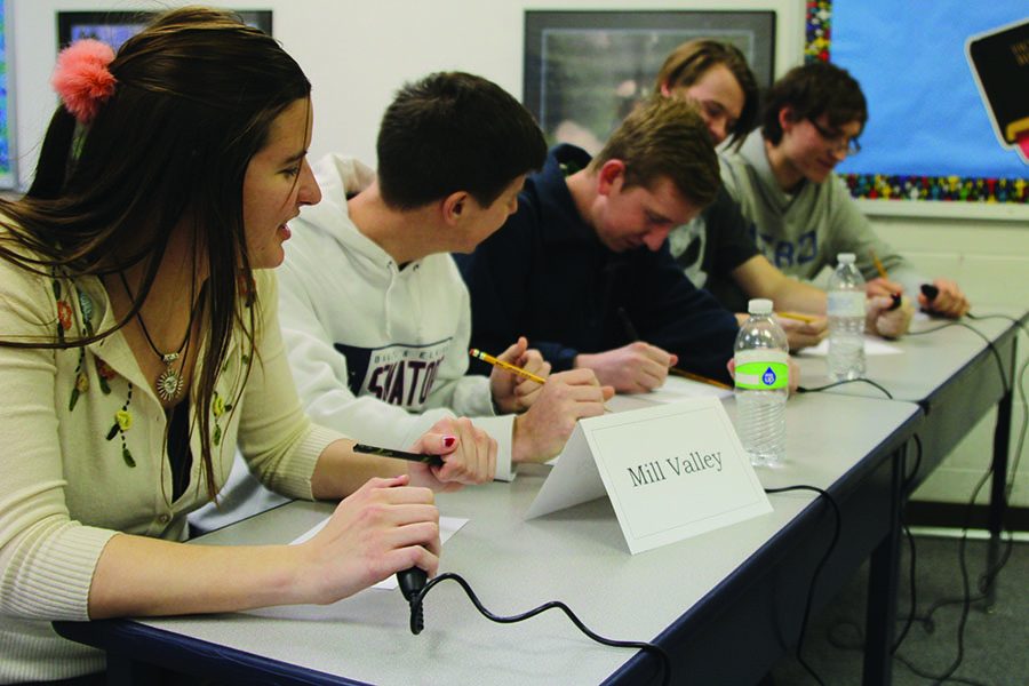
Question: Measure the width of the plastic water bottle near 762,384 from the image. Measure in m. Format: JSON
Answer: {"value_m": 0.060}

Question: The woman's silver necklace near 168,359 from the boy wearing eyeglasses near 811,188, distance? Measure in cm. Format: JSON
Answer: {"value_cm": 196.0}

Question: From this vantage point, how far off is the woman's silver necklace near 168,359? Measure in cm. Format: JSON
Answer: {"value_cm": 151.8}

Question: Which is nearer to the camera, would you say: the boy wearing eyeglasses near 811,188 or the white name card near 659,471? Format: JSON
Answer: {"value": "white name card"}

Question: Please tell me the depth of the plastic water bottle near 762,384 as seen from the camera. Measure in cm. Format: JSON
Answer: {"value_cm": 182.2}

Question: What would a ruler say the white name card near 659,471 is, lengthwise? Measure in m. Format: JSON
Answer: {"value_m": 0.205}

